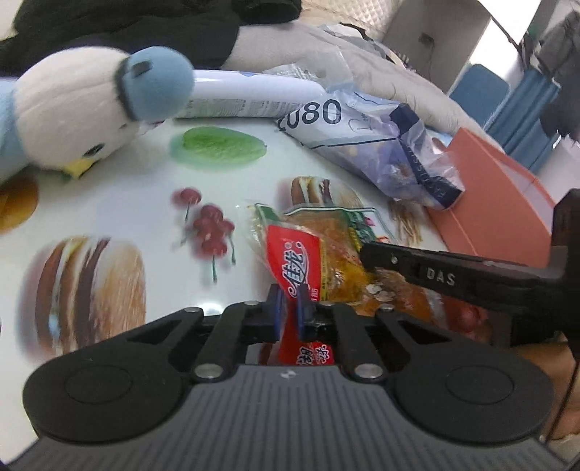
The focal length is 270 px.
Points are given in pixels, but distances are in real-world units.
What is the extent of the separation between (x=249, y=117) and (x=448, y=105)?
2.192 feet

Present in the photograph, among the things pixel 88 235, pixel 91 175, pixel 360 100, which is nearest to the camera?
pixel 88 235

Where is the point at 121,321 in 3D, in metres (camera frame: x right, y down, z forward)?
(-0.101, 0.057, 0.133)

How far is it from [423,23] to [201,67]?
6.498ft

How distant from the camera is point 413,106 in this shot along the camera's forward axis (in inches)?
21.34

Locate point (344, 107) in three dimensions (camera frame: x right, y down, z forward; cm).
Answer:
(6.2, -13.8, 28.6)

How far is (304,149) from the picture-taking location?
316mm

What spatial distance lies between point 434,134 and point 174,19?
0.618 metres

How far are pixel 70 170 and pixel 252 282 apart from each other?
0.179 metres

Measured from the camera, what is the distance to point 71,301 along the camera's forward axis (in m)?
0.125

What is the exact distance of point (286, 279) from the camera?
0.154 m

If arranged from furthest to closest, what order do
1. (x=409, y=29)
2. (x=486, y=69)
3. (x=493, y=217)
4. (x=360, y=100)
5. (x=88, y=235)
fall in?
(x=409, y=29) > (x=486, y=69) > (x=360, y=100) > (x=493, y=217) > (x=88, y=235)

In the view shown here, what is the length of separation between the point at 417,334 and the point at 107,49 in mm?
262

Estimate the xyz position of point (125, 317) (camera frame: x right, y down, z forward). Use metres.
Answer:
(-0.100, 0.055, 0.136)

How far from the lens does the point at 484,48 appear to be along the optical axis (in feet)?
3.792

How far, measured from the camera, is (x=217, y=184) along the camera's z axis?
0.232 meters

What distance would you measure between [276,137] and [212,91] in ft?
0.313

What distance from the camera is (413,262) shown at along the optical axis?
0.153m

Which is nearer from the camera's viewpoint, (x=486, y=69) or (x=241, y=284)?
(x=241, y=284)

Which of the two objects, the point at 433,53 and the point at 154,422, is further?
the point at 433,53

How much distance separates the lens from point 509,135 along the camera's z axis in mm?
1612

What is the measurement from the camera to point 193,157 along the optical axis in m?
0.244

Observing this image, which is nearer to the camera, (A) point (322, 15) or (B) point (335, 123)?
(B) point (335, 123)
